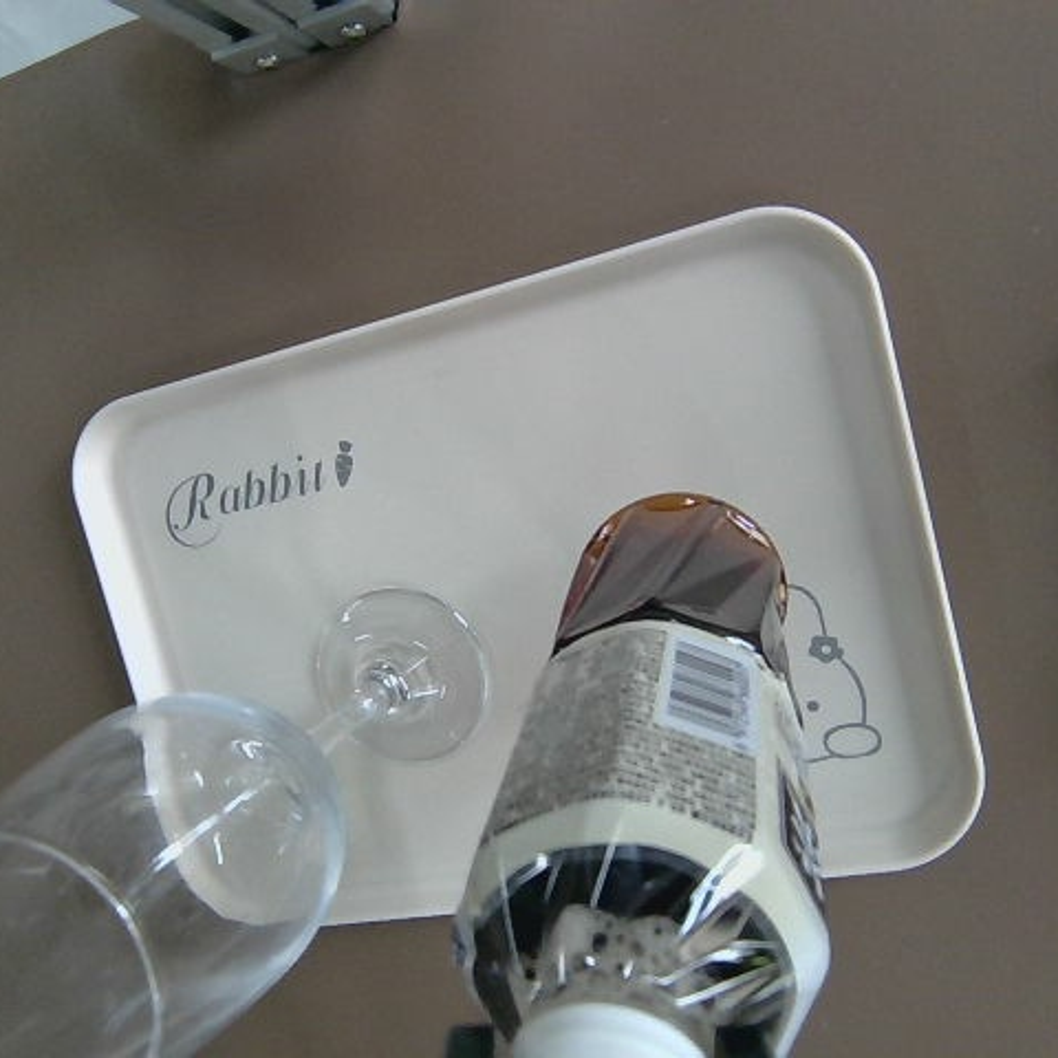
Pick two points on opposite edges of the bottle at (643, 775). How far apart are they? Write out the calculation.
Actual size ≈ 4.9 cm
Opposite edges: (505, 775), (805, 775)
Size in pixels = 805 - 505 = 300 px
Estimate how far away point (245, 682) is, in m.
0.41
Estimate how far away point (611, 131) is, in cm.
33.1
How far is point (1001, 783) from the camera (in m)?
0.33
